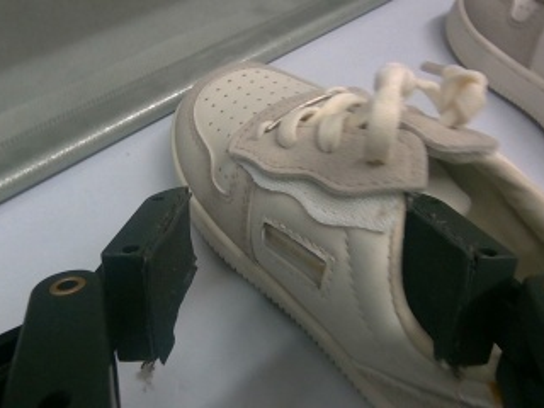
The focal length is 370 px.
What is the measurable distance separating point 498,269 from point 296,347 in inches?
3.06

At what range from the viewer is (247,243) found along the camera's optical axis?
0.118m

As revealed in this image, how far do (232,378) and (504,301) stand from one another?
85 mm

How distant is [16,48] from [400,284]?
227 mm

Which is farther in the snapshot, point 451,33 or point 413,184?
point 451,33

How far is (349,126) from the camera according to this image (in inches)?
3.84

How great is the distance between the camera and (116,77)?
0.617 feet

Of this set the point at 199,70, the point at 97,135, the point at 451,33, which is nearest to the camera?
the point at 97,135

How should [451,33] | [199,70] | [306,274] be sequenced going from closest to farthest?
1. [306,274]
2. [199,70]
3. [451,33]

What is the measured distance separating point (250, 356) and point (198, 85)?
0.339ft

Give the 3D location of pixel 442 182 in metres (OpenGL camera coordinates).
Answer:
(0.046, 0.006, -0.102)

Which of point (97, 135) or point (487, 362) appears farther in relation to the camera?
point (97, 135)

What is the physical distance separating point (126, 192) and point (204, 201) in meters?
0.045

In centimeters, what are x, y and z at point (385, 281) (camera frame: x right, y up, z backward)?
(2.5, -1.7, -8.3)

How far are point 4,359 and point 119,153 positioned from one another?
0.118 meters

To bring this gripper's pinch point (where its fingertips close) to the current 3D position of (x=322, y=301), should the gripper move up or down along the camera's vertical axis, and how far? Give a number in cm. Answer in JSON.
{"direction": "down", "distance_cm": 1.8}

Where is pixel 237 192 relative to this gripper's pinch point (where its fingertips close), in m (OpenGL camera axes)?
(-0.016, 0.011, -0.001)

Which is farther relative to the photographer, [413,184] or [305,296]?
[305,296]

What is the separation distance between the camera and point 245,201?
0.112 m

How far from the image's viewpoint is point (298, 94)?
13.4 cm

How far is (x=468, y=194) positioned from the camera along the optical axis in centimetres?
10.3

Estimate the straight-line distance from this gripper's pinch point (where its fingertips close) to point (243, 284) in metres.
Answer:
0.036

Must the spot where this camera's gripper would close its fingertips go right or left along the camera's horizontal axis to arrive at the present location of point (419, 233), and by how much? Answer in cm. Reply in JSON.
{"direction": "right", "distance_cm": 2.5}

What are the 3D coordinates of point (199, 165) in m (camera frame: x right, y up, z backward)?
(-0.026, 0.014, -0.131)

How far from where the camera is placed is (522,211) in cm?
10.2

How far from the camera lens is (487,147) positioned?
9.2 centimetres

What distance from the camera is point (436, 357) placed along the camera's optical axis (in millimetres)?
70
